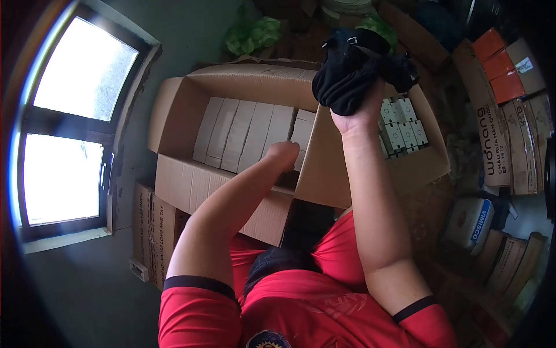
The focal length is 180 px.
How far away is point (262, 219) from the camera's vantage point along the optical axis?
1.452 feet

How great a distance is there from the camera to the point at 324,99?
0.805ft

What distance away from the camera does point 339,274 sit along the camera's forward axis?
36.3 centimetres

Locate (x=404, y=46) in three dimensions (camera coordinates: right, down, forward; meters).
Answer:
(0.913, -1.036, 0.869)

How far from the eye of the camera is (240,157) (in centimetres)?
63.4

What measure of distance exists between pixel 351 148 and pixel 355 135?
0.02 metres

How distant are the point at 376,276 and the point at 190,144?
2.440 feet

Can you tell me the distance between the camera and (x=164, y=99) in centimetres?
49.0

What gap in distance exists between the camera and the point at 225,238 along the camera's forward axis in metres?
0.27

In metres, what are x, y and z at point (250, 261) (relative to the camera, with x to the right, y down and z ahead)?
(-0.121, 0.267, 0.522)

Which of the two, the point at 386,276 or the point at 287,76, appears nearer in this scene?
the point at 386,276

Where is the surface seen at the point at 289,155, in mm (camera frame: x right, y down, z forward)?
(4, -64, 484)

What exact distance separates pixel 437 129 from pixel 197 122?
38.08 inches

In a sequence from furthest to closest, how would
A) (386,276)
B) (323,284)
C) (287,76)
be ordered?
(287,76), (323,284), (386,276)

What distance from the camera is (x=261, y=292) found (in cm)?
34.1

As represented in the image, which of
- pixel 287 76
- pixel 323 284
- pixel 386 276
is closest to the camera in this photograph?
pixel 386 276

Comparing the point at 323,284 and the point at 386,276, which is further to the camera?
the point at 323,284

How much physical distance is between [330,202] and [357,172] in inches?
6.38

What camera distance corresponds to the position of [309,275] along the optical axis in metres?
0.36

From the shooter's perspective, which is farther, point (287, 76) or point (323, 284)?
point (287, 76)

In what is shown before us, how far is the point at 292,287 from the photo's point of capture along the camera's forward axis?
32.6 cm

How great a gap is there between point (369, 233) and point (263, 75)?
0.45 m

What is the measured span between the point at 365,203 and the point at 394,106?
2.066ft
